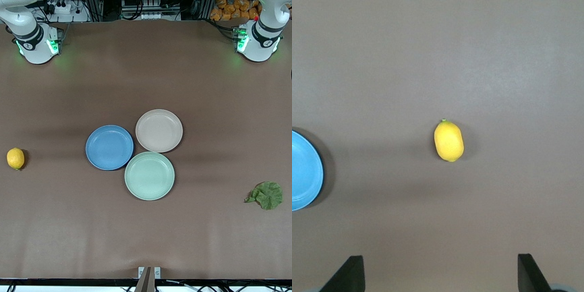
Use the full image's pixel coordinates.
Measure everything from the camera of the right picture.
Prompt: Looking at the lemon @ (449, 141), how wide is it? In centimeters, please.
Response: around 6.0cm

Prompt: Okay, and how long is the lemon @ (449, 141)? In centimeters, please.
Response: around 9.5cm

